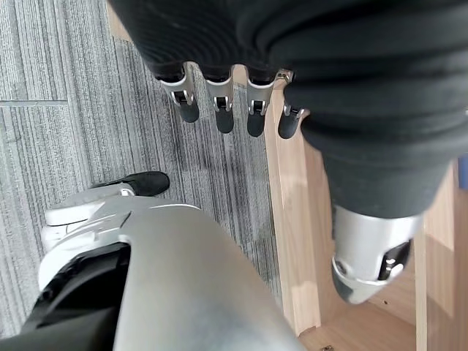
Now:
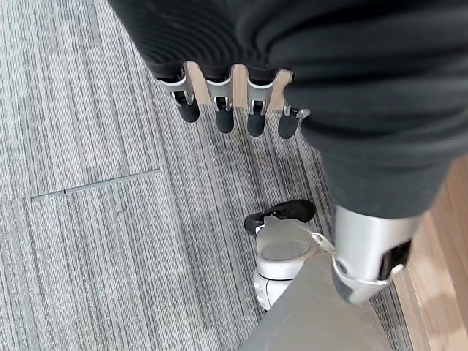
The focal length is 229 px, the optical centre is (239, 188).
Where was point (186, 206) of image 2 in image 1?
[97, 147]
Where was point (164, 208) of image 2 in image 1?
[69, 144]
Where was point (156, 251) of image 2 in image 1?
[56, 189]
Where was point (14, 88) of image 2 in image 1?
out of view
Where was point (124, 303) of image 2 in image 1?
[13, 239]
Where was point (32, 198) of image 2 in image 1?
out of view
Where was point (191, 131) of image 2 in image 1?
[109, 68]
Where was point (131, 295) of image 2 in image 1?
[22, 232]
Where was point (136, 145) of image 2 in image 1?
[39, 68]
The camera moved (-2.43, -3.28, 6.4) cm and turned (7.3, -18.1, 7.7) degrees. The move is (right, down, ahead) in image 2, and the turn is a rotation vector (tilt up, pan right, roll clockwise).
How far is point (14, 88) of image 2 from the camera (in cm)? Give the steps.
In image 1: out of view, so can't triangulate
Estimated depth ≈ 57.3 cm
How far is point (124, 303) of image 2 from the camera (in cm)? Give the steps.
In image 1: (13, 239)
Lens distortion: small
Without the rotation = (13, 239) rotated by (-7.3, 18.1, -7.7) degrees = (128, 278)
Shift in y = 278 - 303 = -25 px
Pixels from centre = 278 - 188 = 90 px
Depth = (focal length · move down - pixels from centre · move ahead) / shift = (229 · (-3.28) - 90 · 6.4) / (-25) = (-751.12 - 576) / (-25) = -1327.12 / (-25) = 53.1 cm
